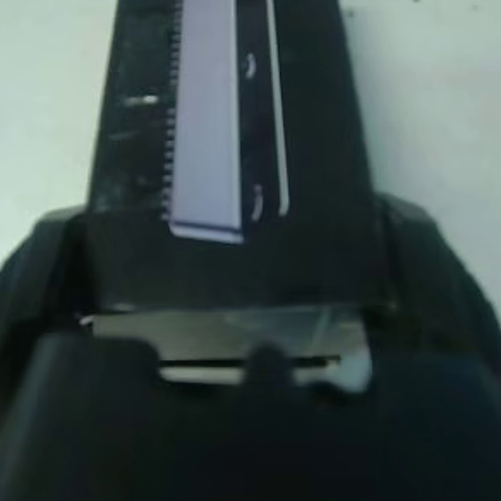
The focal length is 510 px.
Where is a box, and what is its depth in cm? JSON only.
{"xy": [232, 198], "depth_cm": 9.7}
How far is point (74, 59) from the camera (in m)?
0.179
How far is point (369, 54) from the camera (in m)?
0.164
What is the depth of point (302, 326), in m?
0.091
